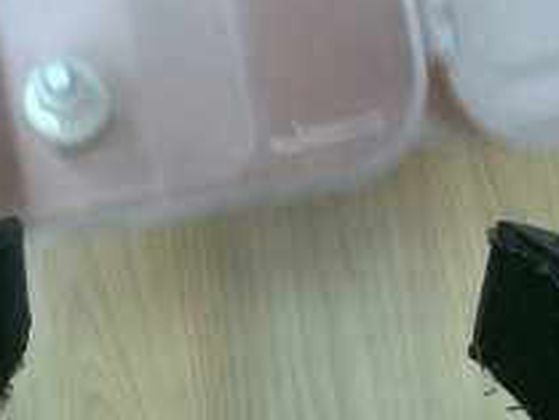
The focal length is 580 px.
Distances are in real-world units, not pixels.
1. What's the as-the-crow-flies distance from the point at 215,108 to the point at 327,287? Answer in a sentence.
The point at 327,287 lies at a distance from the point at 215,108 of about 0.100 metres.
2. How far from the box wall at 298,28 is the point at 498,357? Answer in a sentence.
The distance from the point at 498,357 to the box wall at 298,28 is 0.209 metres.
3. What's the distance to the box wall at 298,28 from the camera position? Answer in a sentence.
The image puts the box wall at 298,28 at a depth of 0.275 metres.
